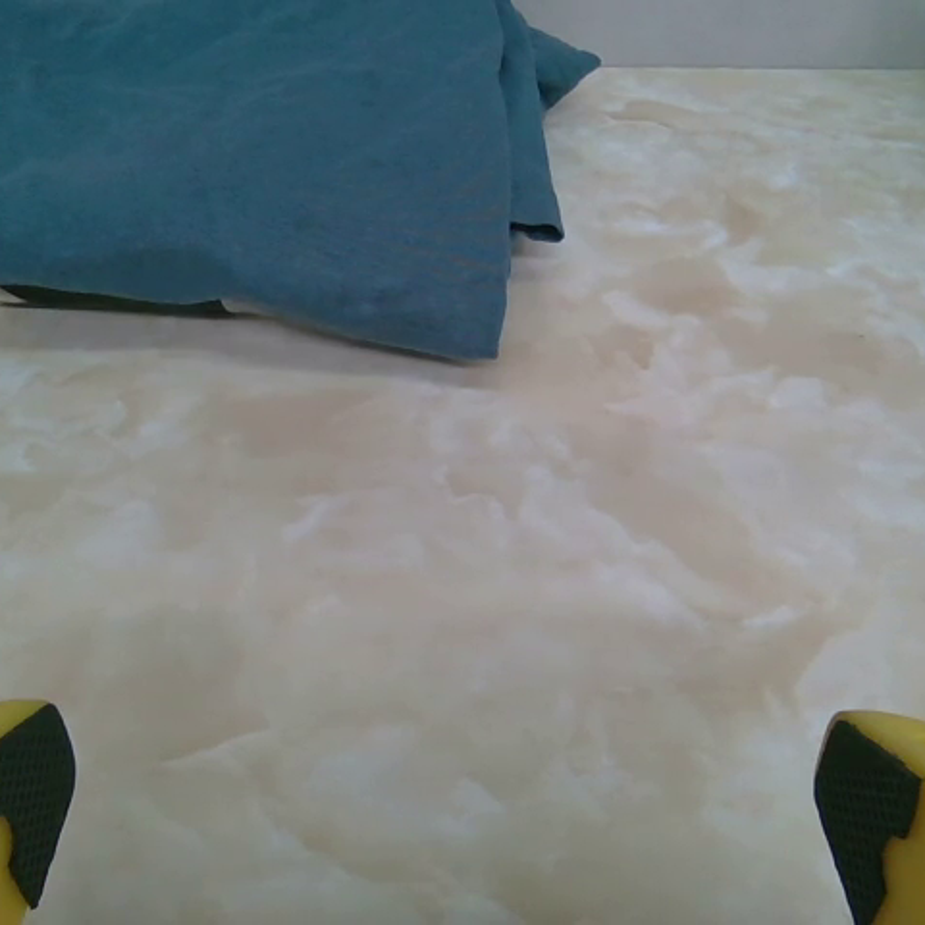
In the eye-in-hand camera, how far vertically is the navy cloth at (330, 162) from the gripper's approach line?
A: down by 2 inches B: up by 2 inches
B: up by 2 inches

